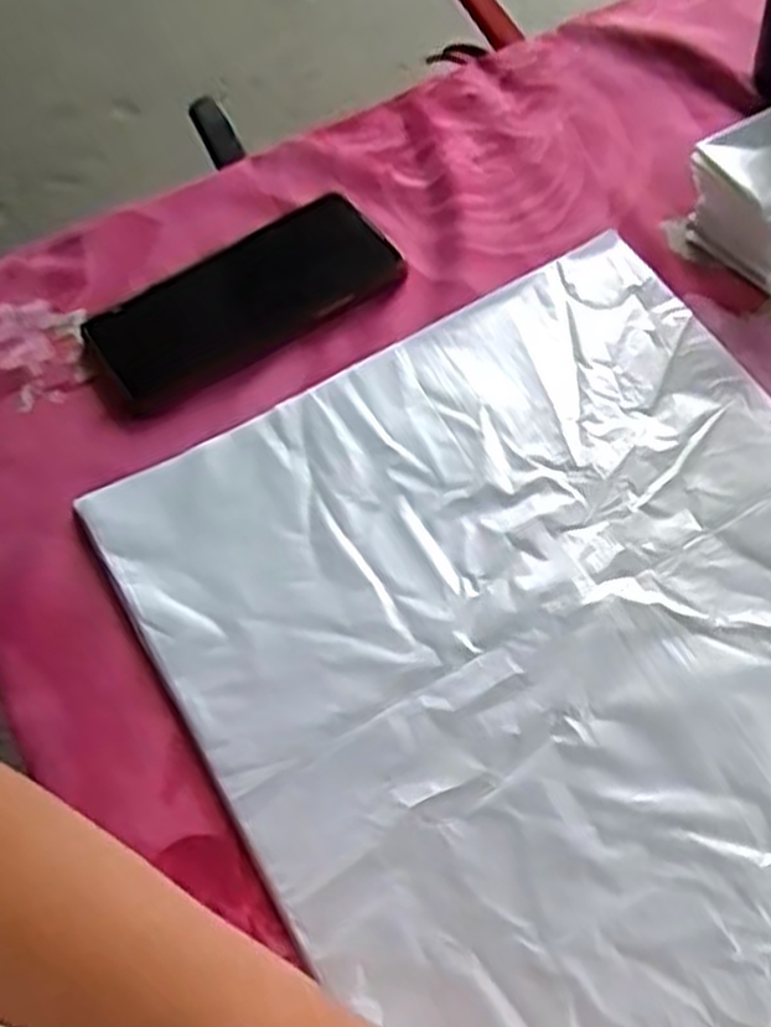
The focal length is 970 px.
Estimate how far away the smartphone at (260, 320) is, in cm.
53.4
